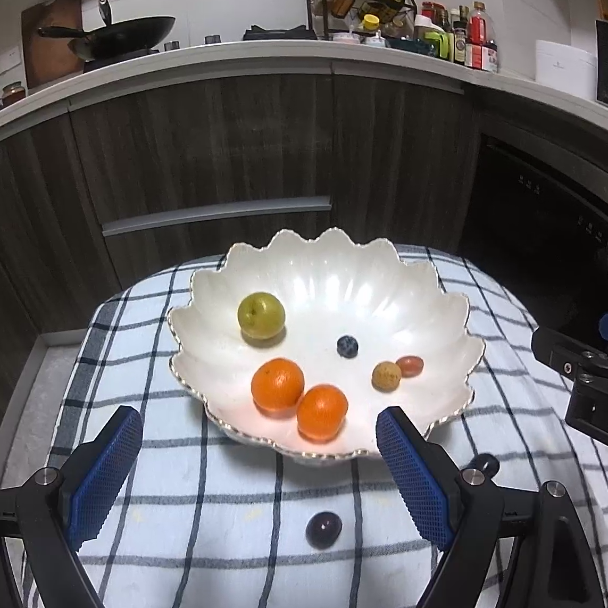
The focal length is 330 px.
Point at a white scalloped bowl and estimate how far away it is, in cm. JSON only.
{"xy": [335, 286], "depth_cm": 38.0}
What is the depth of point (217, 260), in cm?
46.8
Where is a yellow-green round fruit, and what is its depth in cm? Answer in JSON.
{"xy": [261, 315], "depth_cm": 31.2}
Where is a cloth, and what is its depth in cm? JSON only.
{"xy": [202, 555], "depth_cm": 19.0}
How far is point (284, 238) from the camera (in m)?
0.380
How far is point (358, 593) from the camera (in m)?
0.160
